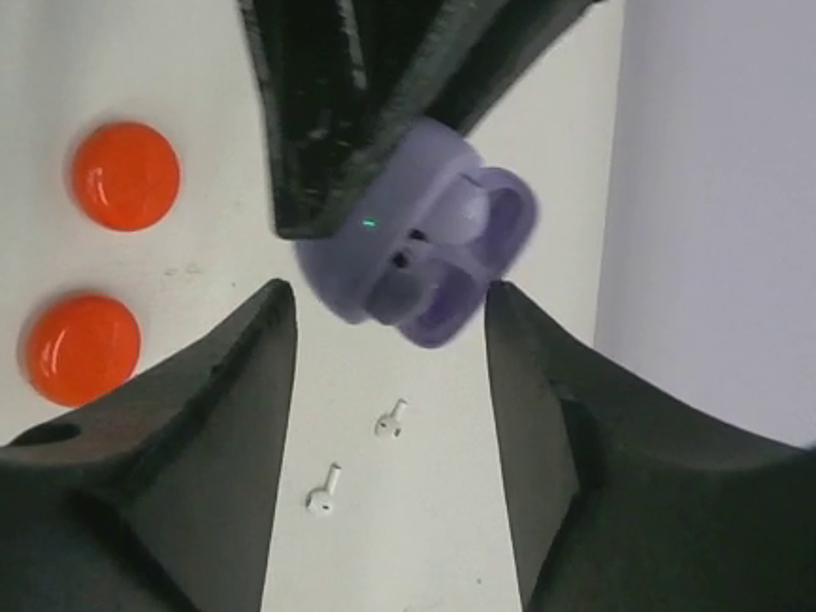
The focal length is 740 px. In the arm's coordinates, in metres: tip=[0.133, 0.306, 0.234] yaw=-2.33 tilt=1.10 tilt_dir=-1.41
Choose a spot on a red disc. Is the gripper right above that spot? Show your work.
Red disc: at (83, 343)
Going straight down, the gripper lands at: (355, 283)
Error right in the image ≈ 0.033 m (measured in the arm's xy plane; from this camera angle, the point appears left of the landing spot)
Error up in the image ≈ -0.058 m
Image right, in the arm's axes = (cos(yaw), sin(yaw)) = (cos(-2.33), sin(-2.33)) = (-0.688, -0.725)
Image up, in the arm's axes = (-sin(yaw), cos(yaw)) = (0.725, -0.688)
Move = error right × image right + error up × image up = 0.033 × (-0.688, -0.725) + (-0.058) × (0.725, -0.688) = (-0.065, 0.016) m
Target = tip + move = (0.133, 0.306) + (-0.065, 0.016) = (0.068, 0.322) m
Distance to move = √((-0.065)² + 0.016²) = 0.067 m
Lined up (within 0.02 m)? 0.067 ≥ 0.02, so no
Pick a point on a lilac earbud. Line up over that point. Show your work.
Lilac earbud: at (443, 221)
Going straight down, the gripper lands at: (355, 283)
Error right in the image ≈ 0.011 m
Error up in the image ≈ 0.013 m
Image right, in the arm's axes = (cos(yaw), sin(yaw)) = (cos(-2.33), sin(-2.33)) = (-0.688, -0.725)
Image up, in the arm's axes = (-sin(yaw), cos(yaw)) = (0.725, -0.688)
Move = error right × image right + error up × image up = 0.011 × (-0.688, -0.725) + 0.013 × (0.725, -0.688) = (0.002, -0.017) m
Target = tip + move = (0.133, 0.306) + (0.002, -0.017) = (0.135, 0.289) m
Distance to move = √(0.002² + (-0.017)²) = 0.017 m
Lined up before the move (within 0.02 m)? 0.017 < 0.02, so yes
